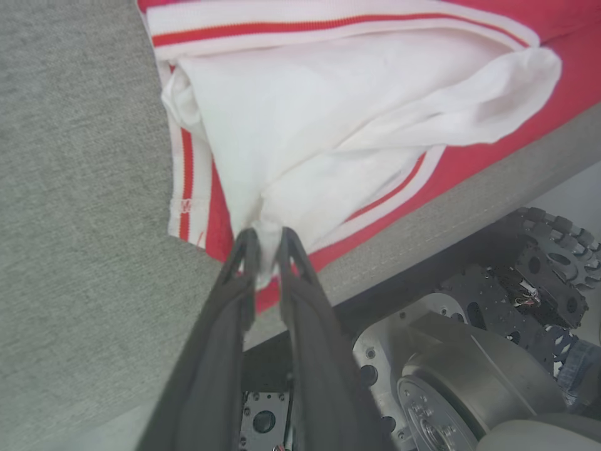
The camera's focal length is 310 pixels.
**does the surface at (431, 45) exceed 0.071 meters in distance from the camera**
Yes.

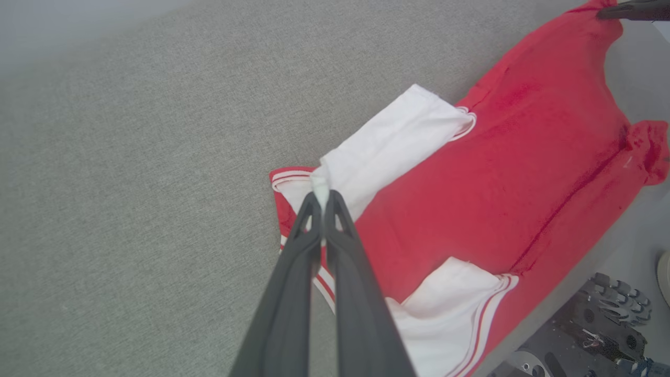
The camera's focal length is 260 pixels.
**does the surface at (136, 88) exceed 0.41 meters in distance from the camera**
No.

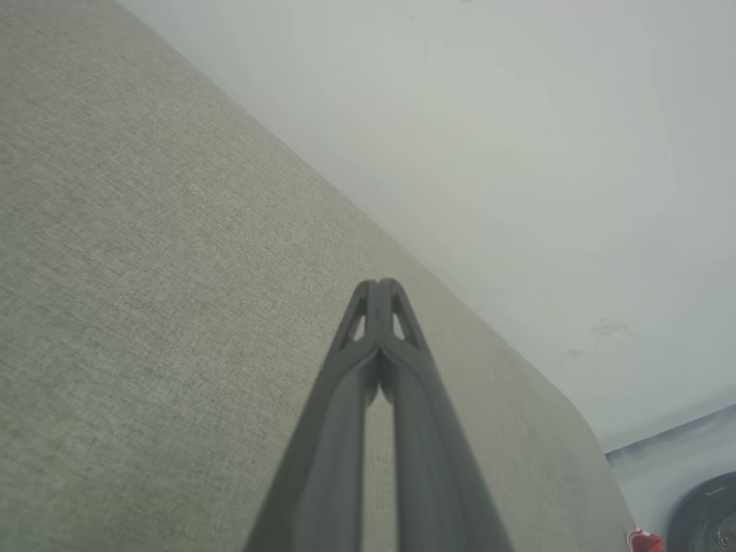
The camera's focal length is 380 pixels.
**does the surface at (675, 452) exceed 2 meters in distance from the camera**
No.

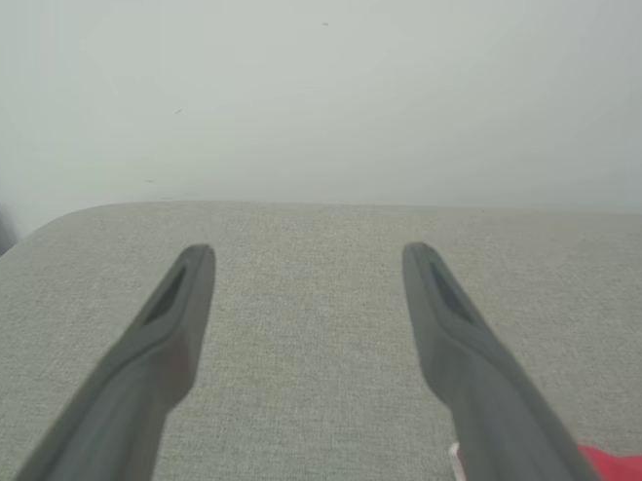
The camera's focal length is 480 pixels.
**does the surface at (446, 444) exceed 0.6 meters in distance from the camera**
No.

